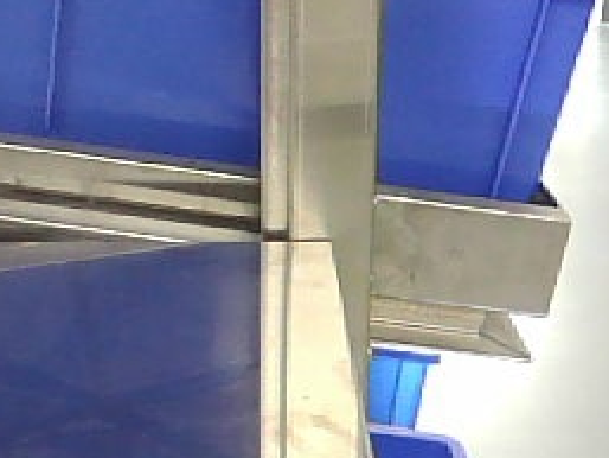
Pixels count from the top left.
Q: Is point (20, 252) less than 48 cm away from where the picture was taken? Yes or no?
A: no
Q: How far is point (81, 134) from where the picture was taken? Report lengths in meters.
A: Looks like 0.715 m.
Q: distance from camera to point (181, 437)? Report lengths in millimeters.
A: The camera is 445 mm from point (181, 437).
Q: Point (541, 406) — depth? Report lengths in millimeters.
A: Point (541, 406) sits about 2022 mm away.
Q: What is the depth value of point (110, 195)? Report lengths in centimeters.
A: Point (110, 195) sits about 68.0 cm away.
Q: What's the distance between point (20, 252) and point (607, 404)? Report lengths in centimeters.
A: 159.0 cm or so.
